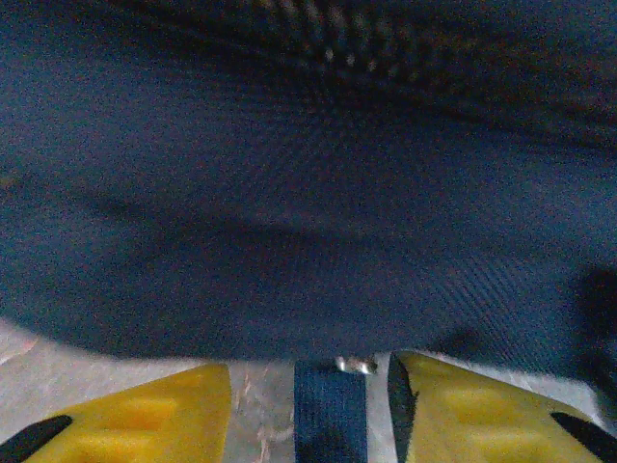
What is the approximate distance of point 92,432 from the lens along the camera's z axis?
6.0cm

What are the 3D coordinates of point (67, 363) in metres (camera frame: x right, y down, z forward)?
(-0.079, 0.044, 0.126)

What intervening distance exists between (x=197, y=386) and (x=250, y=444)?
0.059 meters

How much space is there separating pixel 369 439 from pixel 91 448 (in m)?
0.091

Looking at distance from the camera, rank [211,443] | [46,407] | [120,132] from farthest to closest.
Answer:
[46,407] → [211,443] → [120,132]

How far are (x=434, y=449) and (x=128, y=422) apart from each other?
56 mm

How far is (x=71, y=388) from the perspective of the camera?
4.91 inches

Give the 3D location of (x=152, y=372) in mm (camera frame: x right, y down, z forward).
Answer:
(-50, 47, 126)

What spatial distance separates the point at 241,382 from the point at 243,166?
0.092 m

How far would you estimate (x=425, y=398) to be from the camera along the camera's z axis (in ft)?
0.225

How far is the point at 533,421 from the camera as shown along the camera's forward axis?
60 millimetres

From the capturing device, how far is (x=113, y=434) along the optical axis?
0.196 ft

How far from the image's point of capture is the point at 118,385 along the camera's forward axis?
0.410ft

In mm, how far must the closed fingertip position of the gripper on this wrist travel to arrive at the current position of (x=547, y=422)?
51

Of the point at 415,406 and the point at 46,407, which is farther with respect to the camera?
the point at 46,407

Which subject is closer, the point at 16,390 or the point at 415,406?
the point at 415,406

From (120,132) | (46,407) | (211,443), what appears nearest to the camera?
(120,132)

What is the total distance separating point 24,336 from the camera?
5.04 inches

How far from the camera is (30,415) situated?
4.83 inches

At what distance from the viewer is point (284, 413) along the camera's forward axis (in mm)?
124

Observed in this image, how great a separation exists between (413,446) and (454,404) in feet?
0.043

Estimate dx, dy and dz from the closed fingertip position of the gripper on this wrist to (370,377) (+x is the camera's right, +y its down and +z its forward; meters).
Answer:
(0.021, 0.014, 0.033)

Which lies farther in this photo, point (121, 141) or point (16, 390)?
point (16, 390)

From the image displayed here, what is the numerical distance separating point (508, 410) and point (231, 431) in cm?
8.8

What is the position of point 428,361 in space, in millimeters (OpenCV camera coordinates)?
(28, 29, 85)

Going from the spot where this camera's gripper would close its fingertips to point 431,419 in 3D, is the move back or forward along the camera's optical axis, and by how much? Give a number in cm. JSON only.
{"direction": "back", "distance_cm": 3.1}

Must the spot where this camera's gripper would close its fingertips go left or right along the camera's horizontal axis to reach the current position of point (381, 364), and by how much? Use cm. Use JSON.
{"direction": "right", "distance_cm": 2.5}
